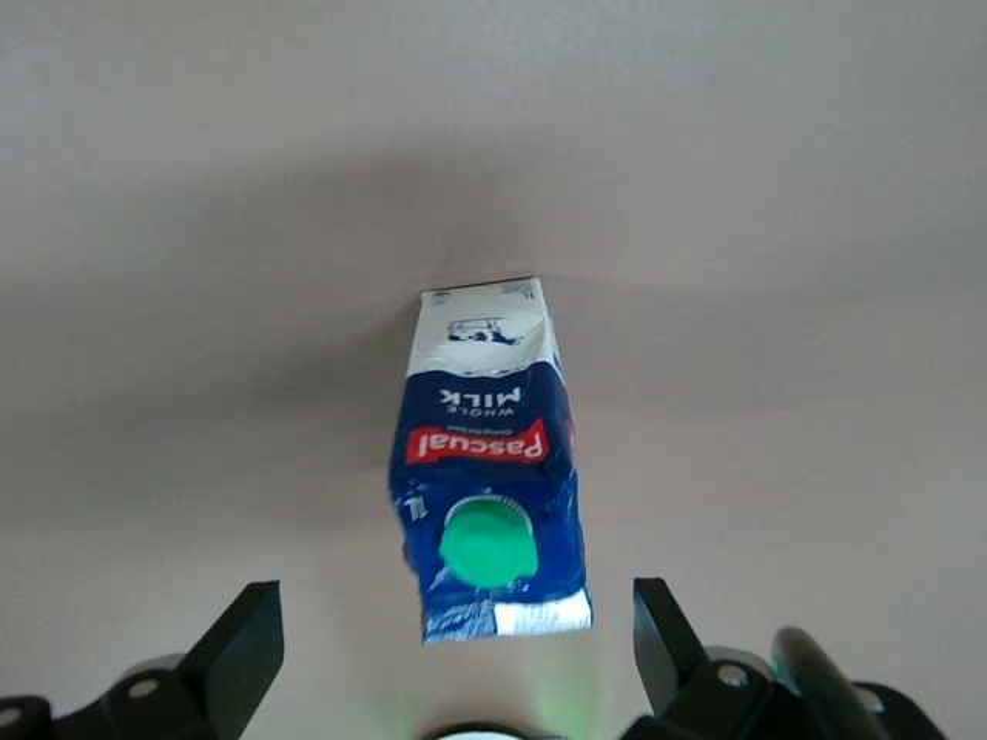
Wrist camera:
Does this frame include the milk? Write 1 for yes and 0 for no.
Answer:
1
Do you have the can in sight? Write 1 for yes and 0 for no.
Answer:
0
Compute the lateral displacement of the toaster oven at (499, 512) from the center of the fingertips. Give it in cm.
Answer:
not in frame
